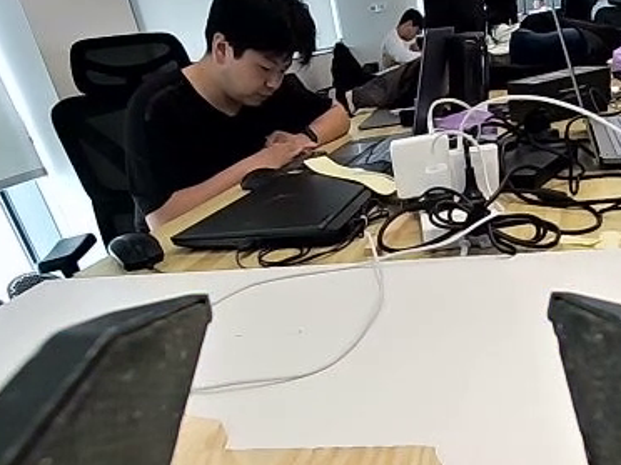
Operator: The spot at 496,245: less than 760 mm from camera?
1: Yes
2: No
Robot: 1
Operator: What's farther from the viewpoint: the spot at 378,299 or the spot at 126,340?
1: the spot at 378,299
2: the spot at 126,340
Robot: 1
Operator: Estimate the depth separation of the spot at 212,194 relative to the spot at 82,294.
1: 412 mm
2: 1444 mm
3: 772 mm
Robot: 1
